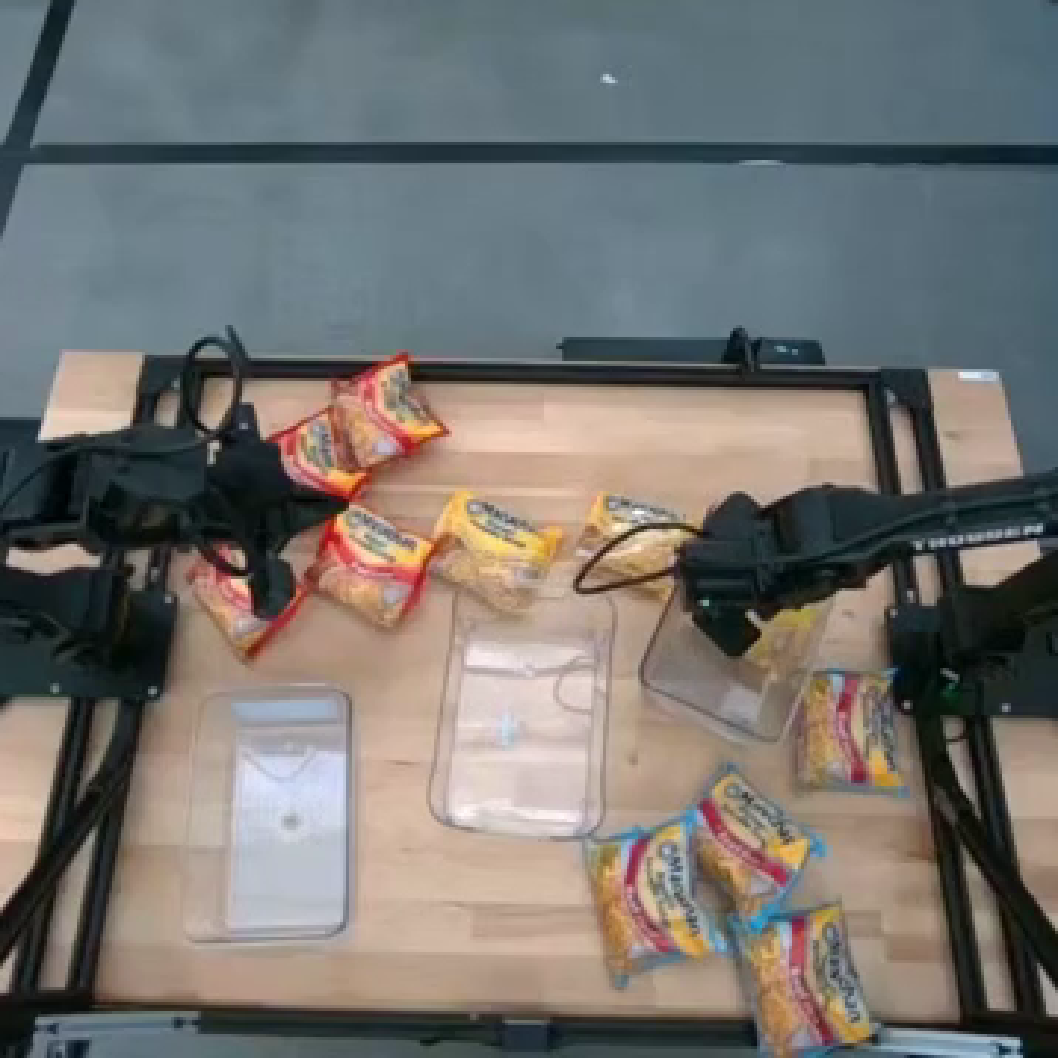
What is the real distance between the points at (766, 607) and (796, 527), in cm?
19.2
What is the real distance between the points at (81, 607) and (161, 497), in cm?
31.6
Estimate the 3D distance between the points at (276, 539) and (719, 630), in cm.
41.6
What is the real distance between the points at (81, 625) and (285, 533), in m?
0.27
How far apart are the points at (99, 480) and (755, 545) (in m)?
0.51
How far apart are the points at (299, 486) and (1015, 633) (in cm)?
67.0
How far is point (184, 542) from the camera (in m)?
0.74
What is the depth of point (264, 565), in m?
0.74
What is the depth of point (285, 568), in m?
0.74
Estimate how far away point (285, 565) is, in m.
0.75
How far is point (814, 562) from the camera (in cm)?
70.7
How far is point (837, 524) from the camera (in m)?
0.71
